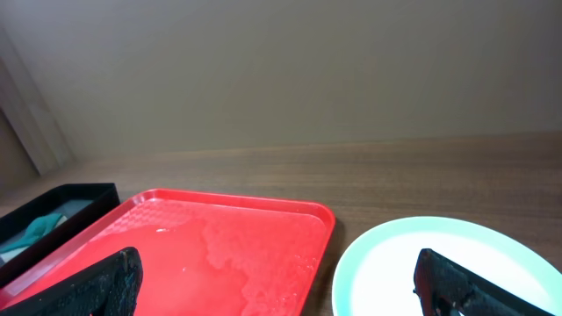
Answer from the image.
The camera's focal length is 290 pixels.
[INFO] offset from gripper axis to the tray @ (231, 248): Left by 2.5 inches, then down by 7.9 inches
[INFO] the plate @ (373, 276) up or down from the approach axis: Down
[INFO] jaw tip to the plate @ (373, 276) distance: 9.4 inches
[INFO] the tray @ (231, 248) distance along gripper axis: 8.8 inches
